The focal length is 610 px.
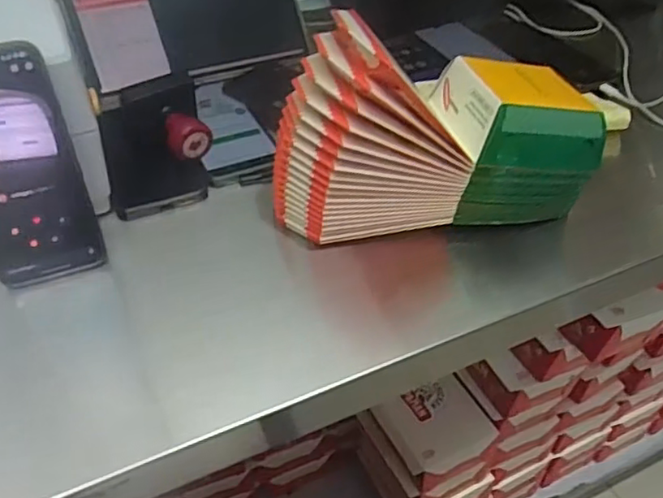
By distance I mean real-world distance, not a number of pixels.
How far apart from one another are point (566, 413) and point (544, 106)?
1.732 ft

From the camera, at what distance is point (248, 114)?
0.626m

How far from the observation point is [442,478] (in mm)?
741

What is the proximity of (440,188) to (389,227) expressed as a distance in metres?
0.052

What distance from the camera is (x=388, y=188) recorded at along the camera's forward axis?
18.36 inches

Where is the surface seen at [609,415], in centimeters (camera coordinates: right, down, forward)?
(41.7, 25.0, 90.6)

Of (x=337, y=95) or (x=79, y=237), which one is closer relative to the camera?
(x=337, y=95)

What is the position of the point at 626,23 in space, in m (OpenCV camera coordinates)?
(0.398, -0.304, 0.835)

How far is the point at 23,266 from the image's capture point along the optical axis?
458 mm

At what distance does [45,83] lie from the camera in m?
0.422

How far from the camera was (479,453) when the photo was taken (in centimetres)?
75.4

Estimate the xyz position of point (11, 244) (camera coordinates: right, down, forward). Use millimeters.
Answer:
(-231, -3, 449)

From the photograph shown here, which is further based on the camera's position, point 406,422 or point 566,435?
point 566,435

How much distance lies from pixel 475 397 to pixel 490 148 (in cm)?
39.8

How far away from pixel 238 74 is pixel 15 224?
0.995ft

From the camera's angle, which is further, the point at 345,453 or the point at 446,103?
the point at 345,453

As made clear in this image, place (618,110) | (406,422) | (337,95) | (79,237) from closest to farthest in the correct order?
(337,95), (79,237), (618,110), (406,422)

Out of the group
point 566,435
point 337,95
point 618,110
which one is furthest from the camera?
point 566,435

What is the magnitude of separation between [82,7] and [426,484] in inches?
25.63

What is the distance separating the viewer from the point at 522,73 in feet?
1.616

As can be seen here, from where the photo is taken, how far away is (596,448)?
0.984 meters

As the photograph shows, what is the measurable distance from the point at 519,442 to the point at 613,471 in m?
0.341

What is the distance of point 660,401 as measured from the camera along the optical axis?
3.158 ft
